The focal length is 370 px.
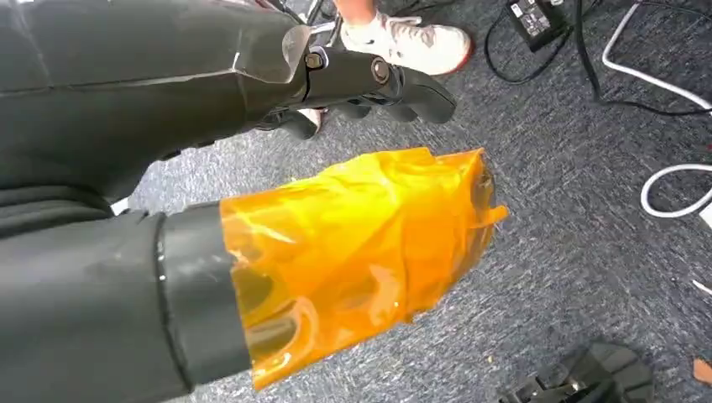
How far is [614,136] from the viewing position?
0.562 meters

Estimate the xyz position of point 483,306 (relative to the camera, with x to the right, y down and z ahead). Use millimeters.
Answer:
(221, 179, 628)

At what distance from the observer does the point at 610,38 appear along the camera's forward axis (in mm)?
592

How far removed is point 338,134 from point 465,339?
21.62 inches

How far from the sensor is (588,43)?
2.003 feet

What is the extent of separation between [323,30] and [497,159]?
1.899 ft

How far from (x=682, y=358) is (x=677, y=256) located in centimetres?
13.2

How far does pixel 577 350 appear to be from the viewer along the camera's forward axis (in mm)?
521

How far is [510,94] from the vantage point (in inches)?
26.53

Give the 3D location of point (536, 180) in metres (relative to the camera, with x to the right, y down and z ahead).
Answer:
(0.308, -0.040, 0.617)

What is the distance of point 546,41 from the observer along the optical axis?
0.644 metres

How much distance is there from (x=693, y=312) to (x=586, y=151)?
26.0 cm

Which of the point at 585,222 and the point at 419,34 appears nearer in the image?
the point at 585,222

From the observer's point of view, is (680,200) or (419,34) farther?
(419,34)

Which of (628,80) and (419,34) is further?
(419,34)

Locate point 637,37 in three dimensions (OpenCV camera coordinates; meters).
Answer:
(0.448, -0.263, 0.572)

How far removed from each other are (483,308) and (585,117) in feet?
1.178

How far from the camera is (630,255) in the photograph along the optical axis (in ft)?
1.707

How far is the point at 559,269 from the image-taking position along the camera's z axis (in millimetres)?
569

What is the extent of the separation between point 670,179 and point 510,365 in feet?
1.188

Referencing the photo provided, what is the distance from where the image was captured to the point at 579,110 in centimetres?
59.8
